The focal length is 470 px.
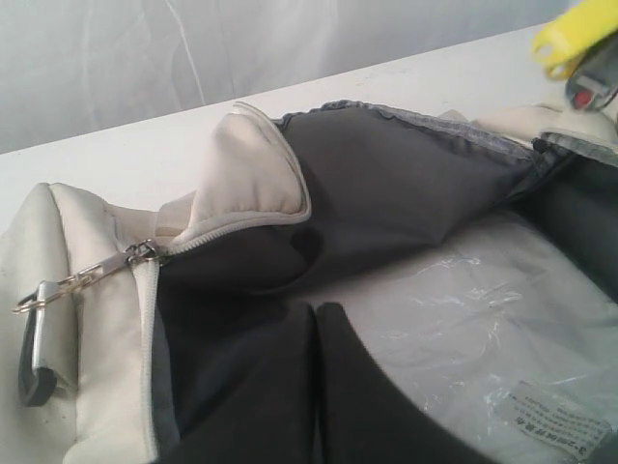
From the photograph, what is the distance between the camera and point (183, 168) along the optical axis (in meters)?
0.547

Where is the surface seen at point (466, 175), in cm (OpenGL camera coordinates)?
(11.2, 2.5, -33.6)

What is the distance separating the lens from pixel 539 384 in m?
0.262

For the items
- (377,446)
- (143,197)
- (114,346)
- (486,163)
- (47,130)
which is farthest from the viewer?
(47,130)

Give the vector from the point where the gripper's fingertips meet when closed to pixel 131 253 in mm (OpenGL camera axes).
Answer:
(-65, 16, -52)

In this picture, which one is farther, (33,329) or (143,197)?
(143,197)

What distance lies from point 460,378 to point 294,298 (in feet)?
0.359

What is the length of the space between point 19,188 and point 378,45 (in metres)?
0.536

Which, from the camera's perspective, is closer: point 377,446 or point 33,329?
point 377,446

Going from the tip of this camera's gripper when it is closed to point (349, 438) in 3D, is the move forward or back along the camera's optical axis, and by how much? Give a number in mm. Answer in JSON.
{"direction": "back", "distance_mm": 55}

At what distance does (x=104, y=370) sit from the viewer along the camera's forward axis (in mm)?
157

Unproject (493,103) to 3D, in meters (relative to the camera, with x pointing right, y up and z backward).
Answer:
(0.230, 0.131, -0.590)

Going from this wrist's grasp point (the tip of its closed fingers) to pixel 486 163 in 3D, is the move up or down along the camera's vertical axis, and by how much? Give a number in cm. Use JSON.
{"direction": "up", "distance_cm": 6.5}

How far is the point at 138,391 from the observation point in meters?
0.144

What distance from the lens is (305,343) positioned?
94 mm

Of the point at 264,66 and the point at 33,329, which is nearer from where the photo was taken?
the point at 33,329

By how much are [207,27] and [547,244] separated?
540 millimetres

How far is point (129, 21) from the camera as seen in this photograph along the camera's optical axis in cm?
64.6

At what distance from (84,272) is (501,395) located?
218 mm

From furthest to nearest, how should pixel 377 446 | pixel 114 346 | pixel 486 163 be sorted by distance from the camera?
pixel 486 163 → pixel 114 346 → pixel 377 446

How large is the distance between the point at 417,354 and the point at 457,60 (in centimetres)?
53.5

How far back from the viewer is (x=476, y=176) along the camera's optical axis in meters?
0.337

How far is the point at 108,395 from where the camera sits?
152mm

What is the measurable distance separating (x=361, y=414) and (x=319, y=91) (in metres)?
0.620

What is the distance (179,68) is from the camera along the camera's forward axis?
70.4 centimetres

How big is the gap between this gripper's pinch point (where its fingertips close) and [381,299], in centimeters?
20.4

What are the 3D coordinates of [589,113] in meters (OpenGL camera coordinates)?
(0.189, 0.065, -0.322)
